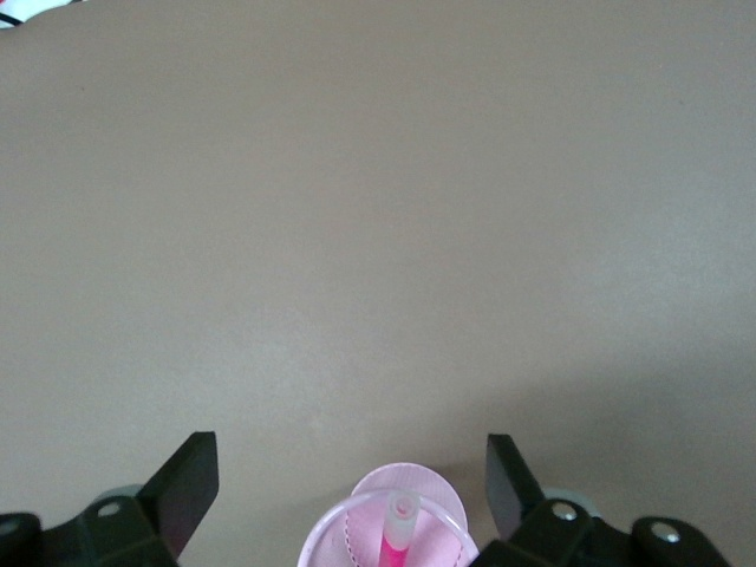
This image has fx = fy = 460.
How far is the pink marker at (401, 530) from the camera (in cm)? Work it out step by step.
Physical span: about 1.5 cm
Endpoints: (384, 526), (414, 533)
Span in the image = sqrt((414 - 384)^2 + (533 - 526)^2) = 31 px
Depth = focal length * physical span / span in the image = 460 * 1.5 / 31 = 22.3 cm
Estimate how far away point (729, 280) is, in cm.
31.1
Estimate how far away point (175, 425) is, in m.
0.336
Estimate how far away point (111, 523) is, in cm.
9.9
